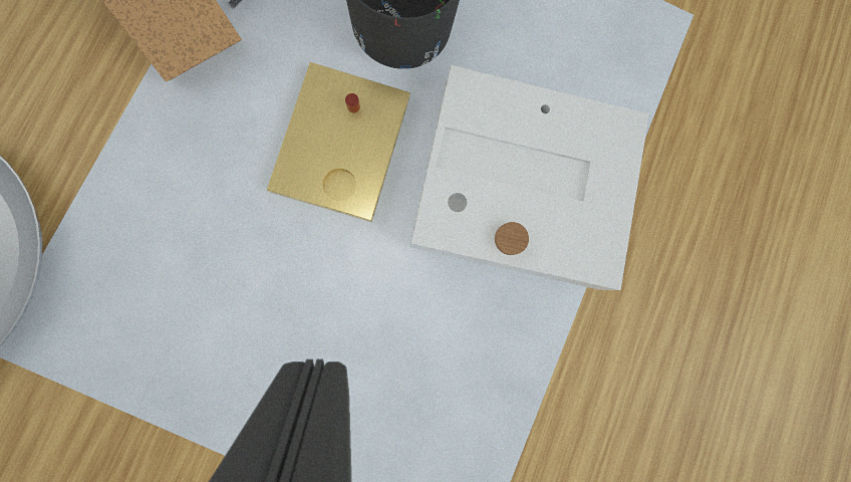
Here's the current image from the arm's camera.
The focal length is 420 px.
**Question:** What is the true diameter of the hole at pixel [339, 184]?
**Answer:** 25 mm

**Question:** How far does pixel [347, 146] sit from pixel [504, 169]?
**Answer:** 120 mm

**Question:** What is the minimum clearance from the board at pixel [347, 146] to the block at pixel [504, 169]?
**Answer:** 26 mm

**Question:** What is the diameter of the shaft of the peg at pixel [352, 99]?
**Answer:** 10 mm

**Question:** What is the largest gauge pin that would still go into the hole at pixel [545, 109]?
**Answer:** 7 mm

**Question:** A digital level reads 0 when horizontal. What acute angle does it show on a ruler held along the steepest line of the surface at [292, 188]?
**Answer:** 0°

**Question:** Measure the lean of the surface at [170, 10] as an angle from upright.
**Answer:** 56°

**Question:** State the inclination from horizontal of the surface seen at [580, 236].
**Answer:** 0°

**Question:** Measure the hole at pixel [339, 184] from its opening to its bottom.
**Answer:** 7 mm

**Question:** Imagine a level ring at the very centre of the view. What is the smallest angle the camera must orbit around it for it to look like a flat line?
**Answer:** 83°

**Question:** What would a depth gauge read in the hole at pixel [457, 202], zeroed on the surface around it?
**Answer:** 14 mm

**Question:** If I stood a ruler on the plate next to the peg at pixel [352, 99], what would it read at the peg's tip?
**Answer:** 12 mm

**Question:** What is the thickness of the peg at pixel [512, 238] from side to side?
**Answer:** 23 mm

